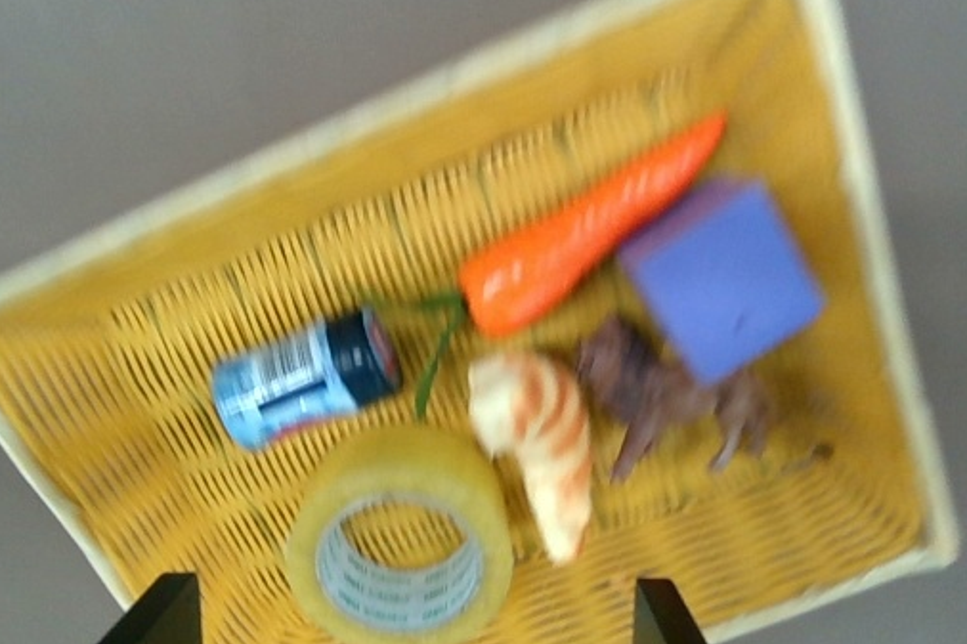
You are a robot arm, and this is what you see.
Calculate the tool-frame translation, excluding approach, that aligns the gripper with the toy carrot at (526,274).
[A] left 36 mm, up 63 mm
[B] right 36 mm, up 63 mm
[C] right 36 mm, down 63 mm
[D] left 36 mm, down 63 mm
[B] right 36 mm, up 63 mm
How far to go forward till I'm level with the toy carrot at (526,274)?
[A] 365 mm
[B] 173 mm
[B] 173 mm
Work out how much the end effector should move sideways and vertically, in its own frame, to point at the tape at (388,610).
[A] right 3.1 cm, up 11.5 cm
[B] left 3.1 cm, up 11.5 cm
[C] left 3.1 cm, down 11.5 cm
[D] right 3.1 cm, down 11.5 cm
[C] left 3.1 cm, down 11.5 cm
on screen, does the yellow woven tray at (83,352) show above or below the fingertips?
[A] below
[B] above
[B] above
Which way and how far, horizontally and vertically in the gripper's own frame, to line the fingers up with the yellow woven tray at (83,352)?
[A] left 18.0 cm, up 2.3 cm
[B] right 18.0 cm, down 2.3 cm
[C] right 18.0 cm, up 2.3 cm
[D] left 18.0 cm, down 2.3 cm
[A] left 18.0 cm, up 2.3 cm
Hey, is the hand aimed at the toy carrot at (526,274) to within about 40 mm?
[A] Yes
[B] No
[B] No
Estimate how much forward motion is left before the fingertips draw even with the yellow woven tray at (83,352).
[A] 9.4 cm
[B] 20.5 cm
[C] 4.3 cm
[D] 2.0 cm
[B] 20.5 cm
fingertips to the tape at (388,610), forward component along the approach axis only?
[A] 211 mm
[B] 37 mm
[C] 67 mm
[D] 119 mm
[A] 211 mm
